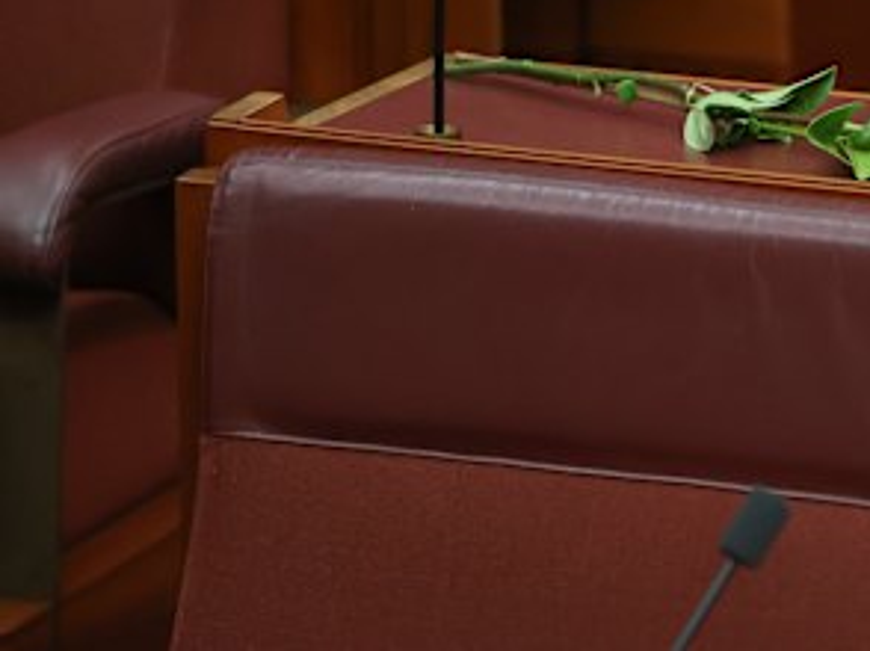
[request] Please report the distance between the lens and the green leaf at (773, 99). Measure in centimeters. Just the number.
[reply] 364
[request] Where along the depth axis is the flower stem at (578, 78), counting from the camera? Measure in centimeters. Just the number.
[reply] 376
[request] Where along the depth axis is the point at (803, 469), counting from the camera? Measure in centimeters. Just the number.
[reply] 330
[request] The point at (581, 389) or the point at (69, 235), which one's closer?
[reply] point at (581, 389)
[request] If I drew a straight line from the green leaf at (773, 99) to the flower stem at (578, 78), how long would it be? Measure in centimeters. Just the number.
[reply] 18
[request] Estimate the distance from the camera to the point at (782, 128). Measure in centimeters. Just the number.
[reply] 362
